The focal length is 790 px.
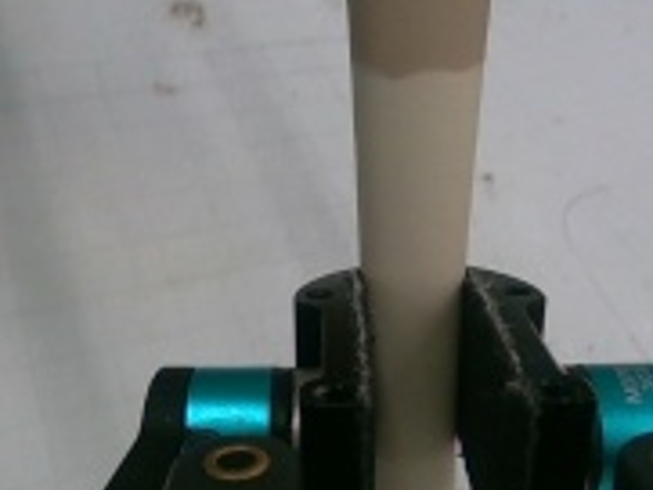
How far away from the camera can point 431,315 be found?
3.50 inches

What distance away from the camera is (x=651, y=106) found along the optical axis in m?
0.37

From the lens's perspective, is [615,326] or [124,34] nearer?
[615,326]

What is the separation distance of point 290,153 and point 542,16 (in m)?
0.18

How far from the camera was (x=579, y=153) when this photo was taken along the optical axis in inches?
13.41

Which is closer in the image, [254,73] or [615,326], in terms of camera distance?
[615,326]

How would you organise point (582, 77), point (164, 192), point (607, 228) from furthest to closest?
point (582, 77)
point (607, 228)
point (164, 192)

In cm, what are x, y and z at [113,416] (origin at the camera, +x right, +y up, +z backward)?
(-6.3, -5.1, -22.8)

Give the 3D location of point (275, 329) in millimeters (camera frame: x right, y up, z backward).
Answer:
(-17, -28, -257)

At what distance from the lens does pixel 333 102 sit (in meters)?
0.34

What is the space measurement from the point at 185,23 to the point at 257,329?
16.6 cm

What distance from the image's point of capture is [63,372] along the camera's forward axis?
23.5 centimetres

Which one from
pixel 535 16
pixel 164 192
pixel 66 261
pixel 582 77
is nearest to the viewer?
pixel 66 261

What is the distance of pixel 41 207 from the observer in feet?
0.90

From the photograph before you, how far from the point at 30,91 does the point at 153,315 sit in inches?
4.64

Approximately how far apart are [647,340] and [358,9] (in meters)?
0.23

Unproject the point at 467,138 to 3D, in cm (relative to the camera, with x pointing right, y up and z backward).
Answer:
(1.5, 1.1, -8.4)

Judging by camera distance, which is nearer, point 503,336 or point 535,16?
point 503,336

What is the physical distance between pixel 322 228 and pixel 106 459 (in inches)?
4.52

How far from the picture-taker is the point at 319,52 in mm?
358

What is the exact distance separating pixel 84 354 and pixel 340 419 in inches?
7.45

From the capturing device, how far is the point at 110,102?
315mm

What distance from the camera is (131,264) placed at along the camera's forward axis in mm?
265
